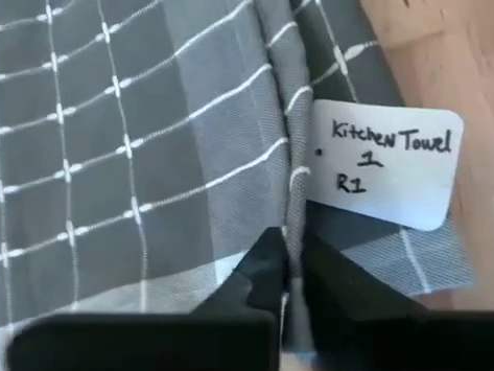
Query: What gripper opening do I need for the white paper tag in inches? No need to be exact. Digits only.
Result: 2
